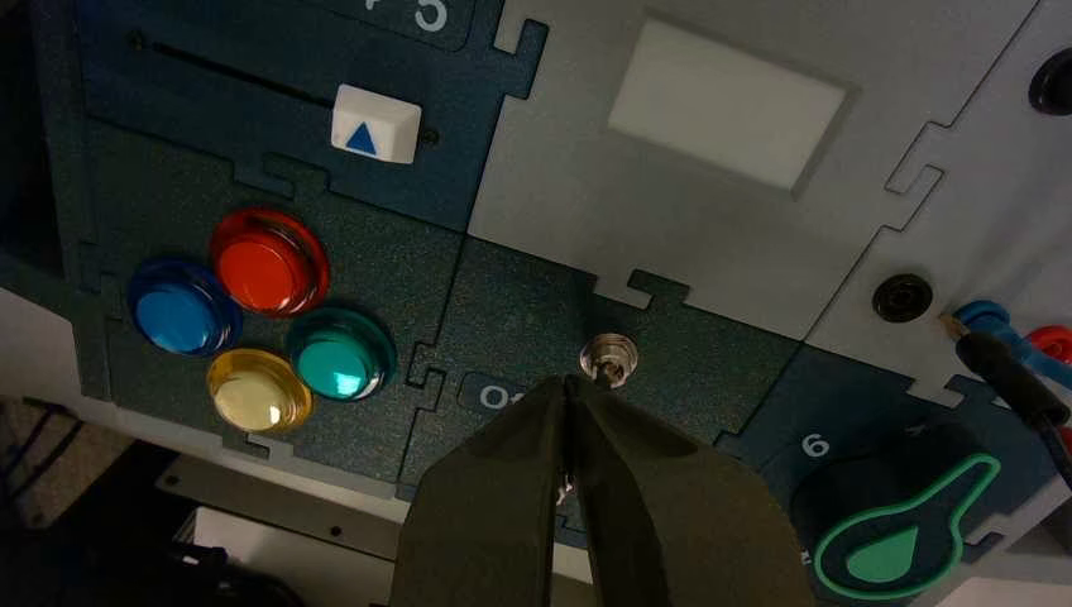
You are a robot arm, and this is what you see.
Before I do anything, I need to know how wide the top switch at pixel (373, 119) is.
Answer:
roughly 1.9 centimeters
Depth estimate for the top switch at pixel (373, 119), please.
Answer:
It's about 12.5 centimeters away.
